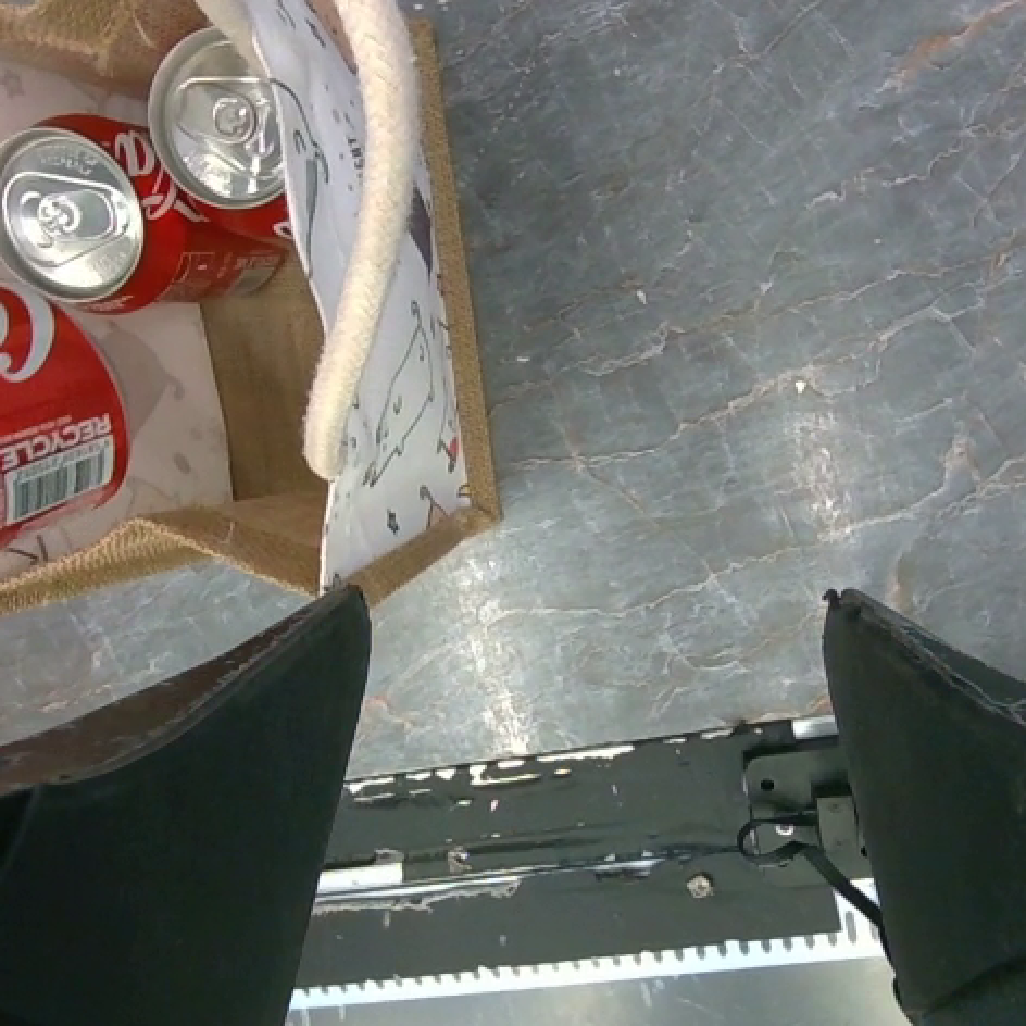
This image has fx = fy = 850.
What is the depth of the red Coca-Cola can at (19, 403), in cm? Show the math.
Actual size ≈ 7.3 cm
Edges: (19, 285), (19, 535)
Size in pixels = 535 - 285 = 250 px
Distance = focal length · actual size / size in pixels = 850 · 7.3 / 250 = 24.8 cm
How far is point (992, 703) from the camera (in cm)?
9.5
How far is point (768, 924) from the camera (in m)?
0.417
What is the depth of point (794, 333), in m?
0.365
